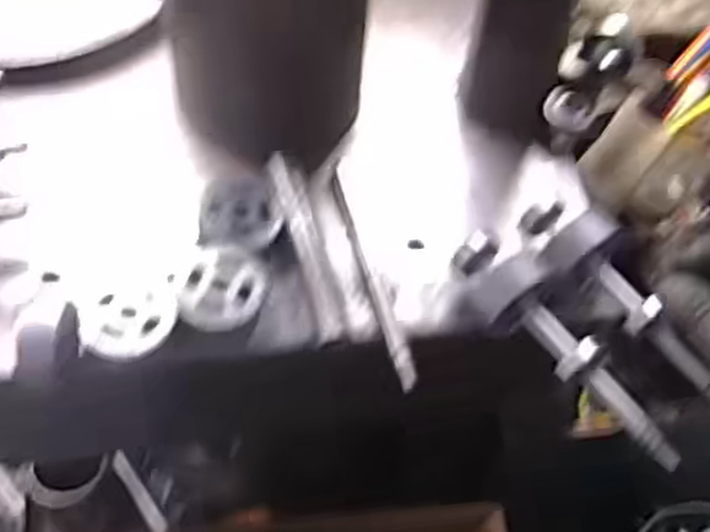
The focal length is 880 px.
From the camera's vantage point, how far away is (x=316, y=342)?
507 millimetres

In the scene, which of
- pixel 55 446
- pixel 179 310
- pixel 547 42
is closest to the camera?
pixel 179 310

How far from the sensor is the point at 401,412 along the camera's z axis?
88.3 centimetres

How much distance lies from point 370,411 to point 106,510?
0.27 meters

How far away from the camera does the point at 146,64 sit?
63.6 centimetres

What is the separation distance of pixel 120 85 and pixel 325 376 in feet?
1.28

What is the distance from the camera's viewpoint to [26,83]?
0.60 meters

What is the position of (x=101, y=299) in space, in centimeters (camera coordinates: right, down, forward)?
(-14.3, 1.9, 49.4)

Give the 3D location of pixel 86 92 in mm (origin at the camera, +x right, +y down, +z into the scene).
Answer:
(-190, -123, 619)

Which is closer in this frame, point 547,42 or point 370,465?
point 547,42

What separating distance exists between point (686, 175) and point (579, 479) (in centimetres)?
31.6

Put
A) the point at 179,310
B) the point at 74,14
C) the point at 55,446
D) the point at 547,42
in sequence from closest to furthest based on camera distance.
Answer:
the point at 179,310 → the point at 547,42 → the point at 74,14 → the point at 55,446

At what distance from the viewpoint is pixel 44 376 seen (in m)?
0.45

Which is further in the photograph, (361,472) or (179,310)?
(361,472)

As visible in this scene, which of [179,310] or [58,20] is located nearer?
[179,310]

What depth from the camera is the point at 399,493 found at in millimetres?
877

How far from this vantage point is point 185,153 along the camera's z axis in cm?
62.2

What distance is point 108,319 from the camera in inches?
19.15

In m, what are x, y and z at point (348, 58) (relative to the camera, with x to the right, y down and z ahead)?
(-0.004, -0.140, 0.591)

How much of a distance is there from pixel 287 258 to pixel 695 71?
1.068ft

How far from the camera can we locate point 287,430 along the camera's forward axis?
2.950 ft

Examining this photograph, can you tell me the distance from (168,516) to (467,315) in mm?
471

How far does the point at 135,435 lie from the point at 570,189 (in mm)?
542
